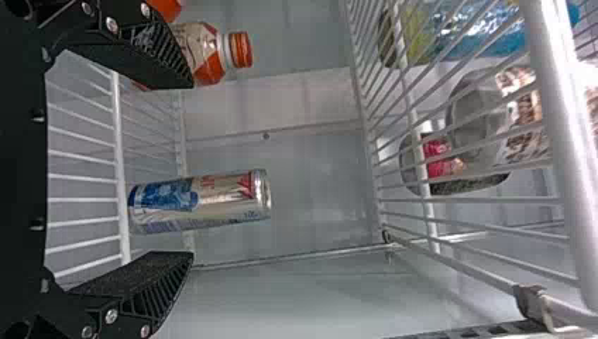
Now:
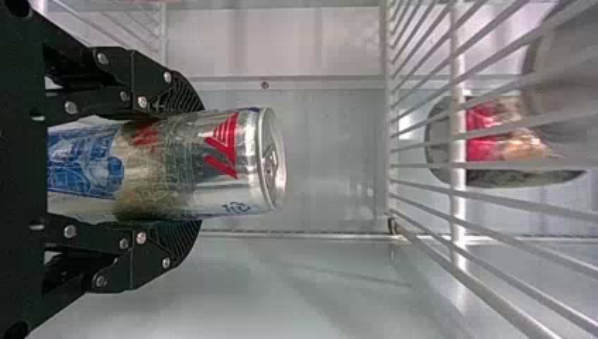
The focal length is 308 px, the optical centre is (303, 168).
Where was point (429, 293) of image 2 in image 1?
[419, 274]
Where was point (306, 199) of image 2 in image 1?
[313, 225]
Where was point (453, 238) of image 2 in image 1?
[429, 232]
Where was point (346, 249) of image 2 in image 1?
[353, 259]
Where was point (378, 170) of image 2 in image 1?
[368, 192]
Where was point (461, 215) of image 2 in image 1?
[432, 215]
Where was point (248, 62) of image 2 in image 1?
[252, 121]
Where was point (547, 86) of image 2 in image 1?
[459, 132]
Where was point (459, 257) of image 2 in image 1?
[435, 245]
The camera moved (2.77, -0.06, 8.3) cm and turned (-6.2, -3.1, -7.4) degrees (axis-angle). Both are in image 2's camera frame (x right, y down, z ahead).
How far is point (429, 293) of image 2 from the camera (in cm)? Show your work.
In image 1: (419, 274)
Lens distortion: small
Without the rotation = (419, 274) rotated by (6.2, 3.1, 7.4) degrees = (422, 255)
Disparity in y = 255 − 293 = -38 px
Pixels from centre = 255 − 168 = 87 px
Depth = (focal length × move down − pixels from centre × move ahead) / disparity = (308 × (-0.06) − 87 × 8.3) / (-38) = (-18.48 − 722.1) / (-38) = -740.58 / (-38) = 19.5 cm
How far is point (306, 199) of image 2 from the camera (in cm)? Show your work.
In image 1: (313, 225)
Lens distortion: small
Without the rotation = (313, 225) rotated by (6.2, 3.1, 7.4) degrees = (324, 193)
Disparity in x = 324 − 306 = 18 px
Pixels from centre = 324 − 303 = 21 px
Depth = (focal length × move right − pixels from centre × move ahead) / disparity = (308 × 2.77 − 21 × 8.3) / 18 = (853.16 − 174.3) / 18 = 678.86 / 18 = 37.7 cm
